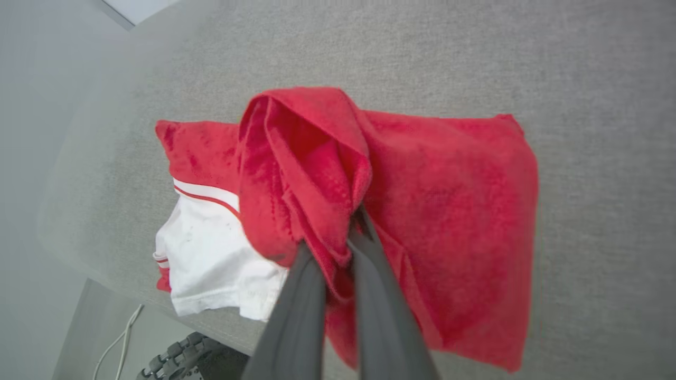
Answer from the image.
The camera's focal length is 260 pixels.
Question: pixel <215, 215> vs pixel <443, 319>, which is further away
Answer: pixel <215, 215>

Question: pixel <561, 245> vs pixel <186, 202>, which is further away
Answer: pixel <186, 202>

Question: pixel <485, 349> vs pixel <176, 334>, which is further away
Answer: pixel <176, 334>

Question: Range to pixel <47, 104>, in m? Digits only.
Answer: 0.673

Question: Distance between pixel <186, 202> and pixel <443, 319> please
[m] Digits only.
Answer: 0.232

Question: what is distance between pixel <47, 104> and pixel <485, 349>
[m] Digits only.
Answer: 1.078

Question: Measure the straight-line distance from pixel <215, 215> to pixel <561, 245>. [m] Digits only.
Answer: 0.242

